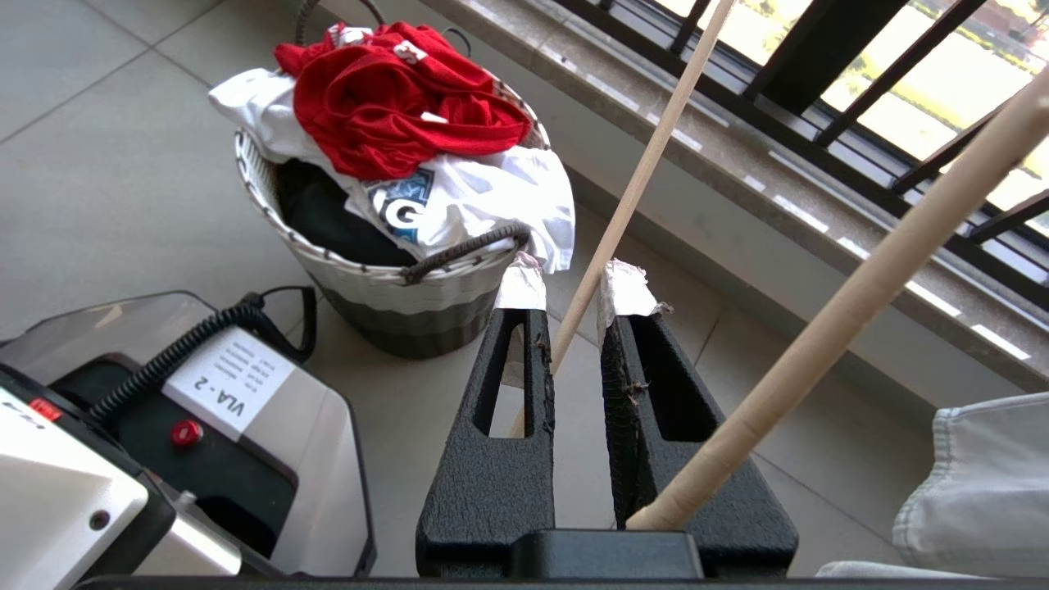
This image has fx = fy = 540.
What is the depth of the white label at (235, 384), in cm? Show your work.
Real span ≈ 9.8 cm
Edge pixels: (195, 352), (262, 406)
Span in pixels = √((262 - 195)² + (406 - 352)²) = 86 px
Depth = focal length · real span / span in pixels = 540 · 9.8 / 86 = 61.5 cm
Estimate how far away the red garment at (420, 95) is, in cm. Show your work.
Real span ≈ 22.9 cm
Edge pixels: (298, 118), (493, 82)
Span in pixels = √((493 - 298)² + (118 - 82)²) = 198 px
Depth = focal length · real span / span in pixels = 540 · 22.9 / 198 = 62.5 cm
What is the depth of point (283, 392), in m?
0.59
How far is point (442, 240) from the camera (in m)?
0.57
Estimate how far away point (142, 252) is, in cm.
87.8
